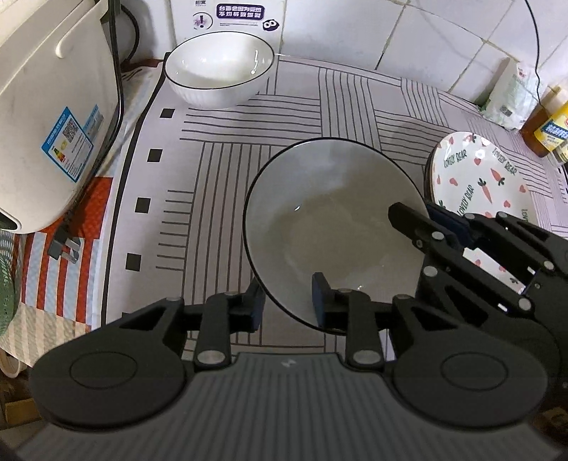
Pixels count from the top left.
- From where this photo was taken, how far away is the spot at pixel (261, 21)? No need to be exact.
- 28 cm
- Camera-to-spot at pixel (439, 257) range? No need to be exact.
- 12 cm
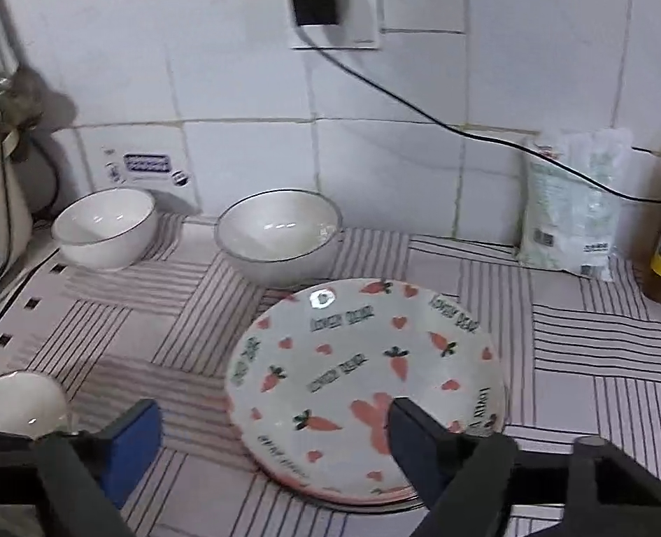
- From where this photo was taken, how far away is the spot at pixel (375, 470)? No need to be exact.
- 32 cm
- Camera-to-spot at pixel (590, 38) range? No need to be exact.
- 40 cm
